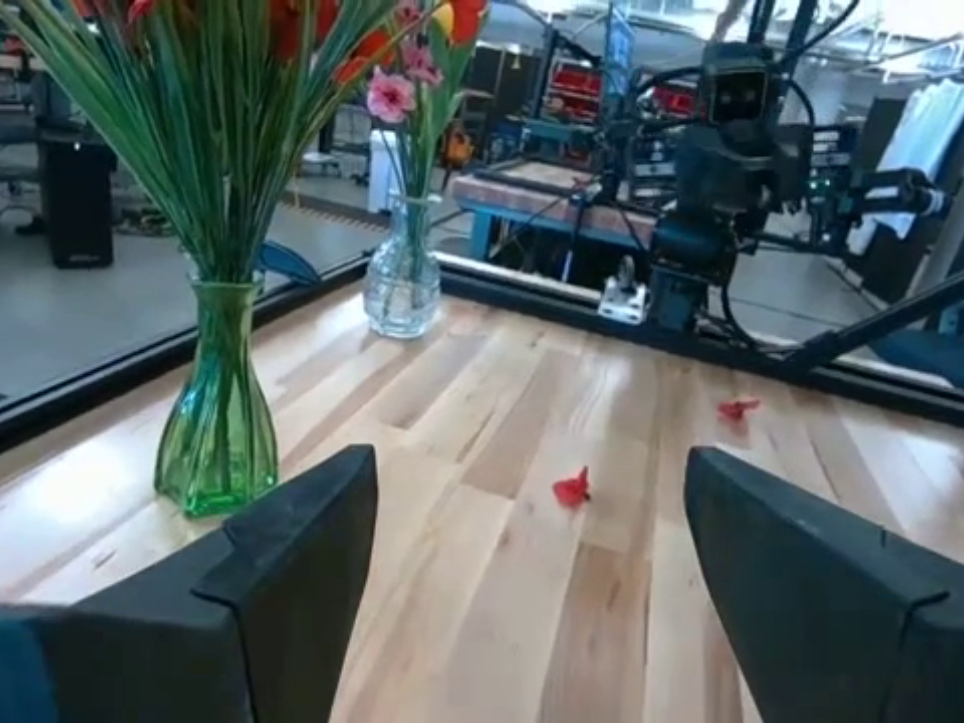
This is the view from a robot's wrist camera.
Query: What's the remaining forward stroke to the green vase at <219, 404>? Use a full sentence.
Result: Moving straight along its axis, the tool tip reaches the level of the green vase at <219, 404> after 0.209 m.
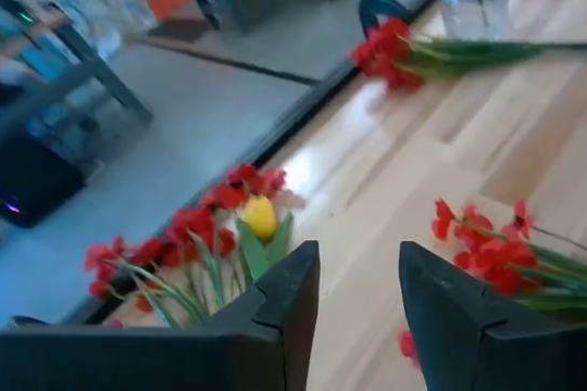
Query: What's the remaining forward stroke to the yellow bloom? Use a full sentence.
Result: Moving straight along its axis, the tool tip reaches the level of the yellow bloom after 0.215 m.
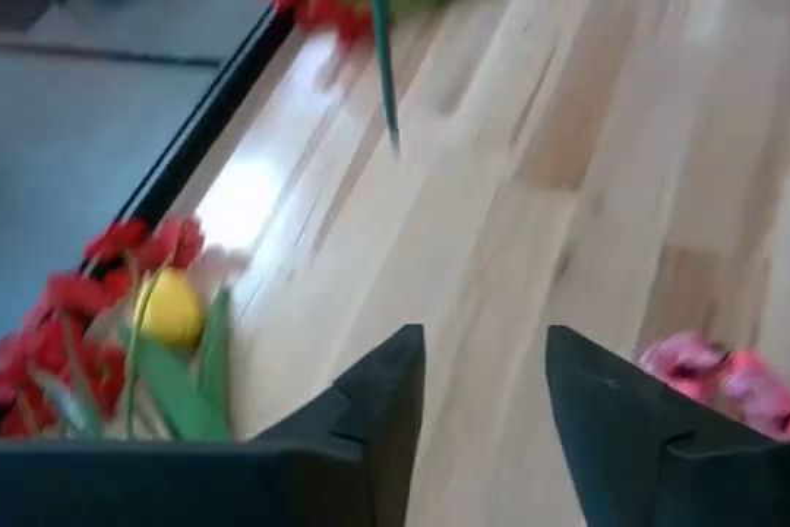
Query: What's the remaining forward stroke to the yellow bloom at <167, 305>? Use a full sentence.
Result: Moving straight along its axis, the tool tip reaches the level of the yellow bloom at <167, 305> after 0.135 m.
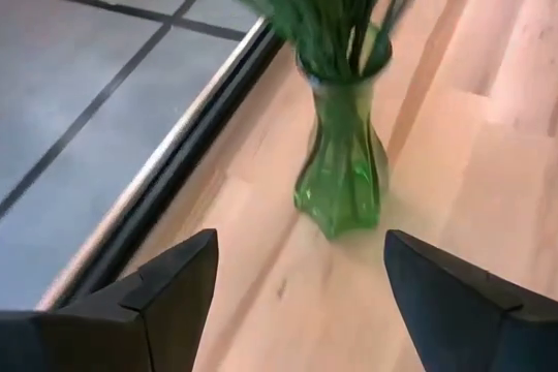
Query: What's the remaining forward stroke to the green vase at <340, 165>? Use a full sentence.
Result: Moving straight along its axis, the tool tip reaches the level of the green vase at <340, 165> after 0.069 m.
